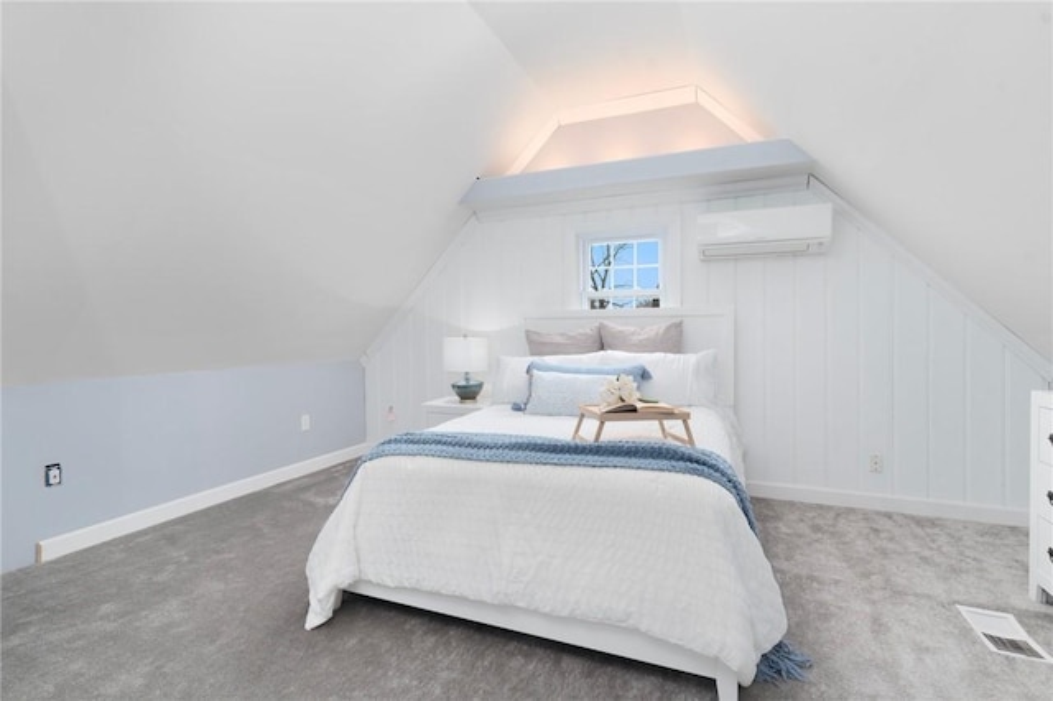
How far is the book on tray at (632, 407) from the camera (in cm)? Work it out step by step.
Edges: (600, 408), (673, 406)
Real size: about 29.8 cm
Size in pixels = sqrt((673 - 600)^2 + (408 - 406)^2) = 73 px
Focal length: about 500 px
Distance from the camera = focal length * real size / size in pixels = 500 * 29.8 / 73 = 204.1 cm
